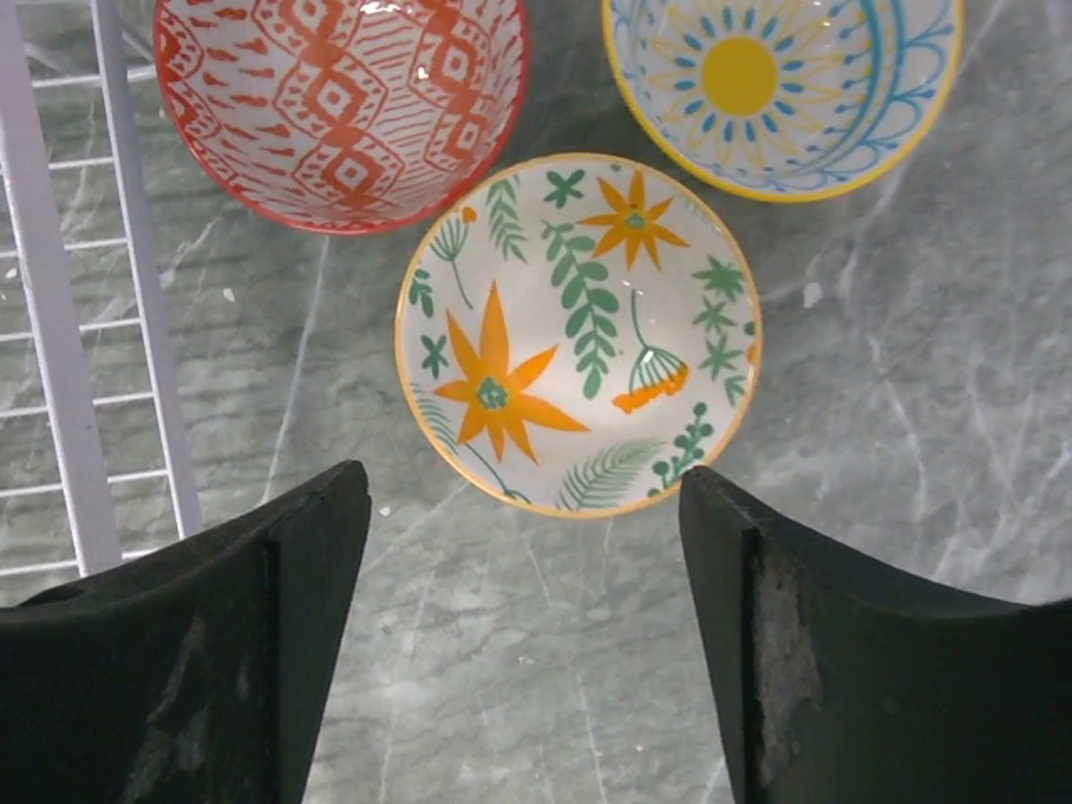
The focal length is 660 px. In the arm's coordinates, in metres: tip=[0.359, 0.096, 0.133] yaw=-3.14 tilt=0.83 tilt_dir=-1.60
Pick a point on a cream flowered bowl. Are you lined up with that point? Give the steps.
Cream flowered bowl: at (578, 335)
Going straight down, the gripper lands at: (531, 426)
Offset right in the image ≈ 0.019 m
Offset up in the image ≈ 0.035 m
Image right, in the arm's axes = (cos(yaw), sin(yaw)) = (cos(-3.14), sin(-3.14)) = (-1.000, -0.002)
Image up, in the arm's axes = (-sin(yaw), cos(yaw)) = (0.002, -1.000)
Move = offset right * image right + offset up * image up = 0.019 * (-1.000, -0.002) + 0.035 * (0.002, -1.000) = (-0.019, -0.035) m
Goal = tip + move = (0.359, 0.096) + (-0.019, -0.035) = (0.340, 0.061) m
Length of the move = sqrt((-0.019)^2 + (-0.035)^2) = 0.040 m
Lined up (within 0.02 m)? 0.040 >= 0.02, so no
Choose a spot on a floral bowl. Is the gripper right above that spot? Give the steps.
Floral bowl: at (779, 99)
Going straight down, the gripper lands at: (531, 426)
Offset right in the image ≈ 0.099 m
Offset up in the image ≈ 0.131 m
Image right, in the arm's axes = (cos(yaw), sin(yaw)) = (cos(-3.14), sin(-3.14)) = (-1.000, -0.002)
Image up, in the arm's axes = (-sin(yaw), cos(yaw)) = (0.002, -1.000)
Move = offset right * image right + offset up * image up = 0.099 * (-1.000, -0.002) + 0.131 * (0.002, -1.000) = (-0.099, -0.131) m
Goal = tip + move = (0.359, 0.096) + (-0.099, -0.131) = (0.260, -0.035) m
Length of the move = sqrt((-0.099)^2 + (-0.131)^2) = 0.164 m
Lined up (within 0.02 m)? 0.164 >= 0.02, so no
